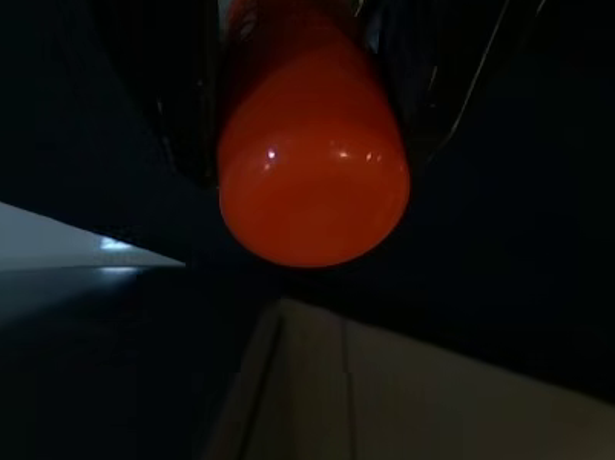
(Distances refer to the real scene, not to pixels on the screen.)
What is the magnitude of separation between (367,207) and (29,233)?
75.9cm

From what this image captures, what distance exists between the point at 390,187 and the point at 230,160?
0.065 feet

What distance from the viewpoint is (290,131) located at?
0.072m

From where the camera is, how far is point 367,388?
0.801 meters

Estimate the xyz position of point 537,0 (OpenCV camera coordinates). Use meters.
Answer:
(0.024, -0.024, 0.069)

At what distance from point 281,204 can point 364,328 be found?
28.38 inches

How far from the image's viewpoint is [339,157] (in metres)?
0.072

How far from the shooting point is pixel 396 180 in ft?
0.249

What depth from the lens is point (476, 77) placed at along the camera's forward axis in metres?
0.074

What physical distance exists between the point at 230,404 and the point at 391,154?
0.327 metres

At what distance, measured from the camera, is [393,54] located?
0.256 ft

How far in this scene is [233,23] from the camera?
102mm

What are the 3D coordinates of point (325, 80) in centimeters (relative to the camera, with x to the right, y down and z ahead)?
(0.2, -1.9, 7.8)

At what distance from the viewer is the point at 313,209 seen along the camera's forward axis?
7.6cm

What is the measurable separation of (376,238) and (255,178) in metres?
0.019

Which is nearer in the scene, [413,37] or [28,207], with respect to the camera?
[413,37]

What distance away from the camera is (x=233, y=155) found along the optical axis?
0.250 feet

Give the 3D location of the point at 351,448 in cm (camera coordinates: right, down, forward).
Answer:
(5.9, 29.5, 81.9)
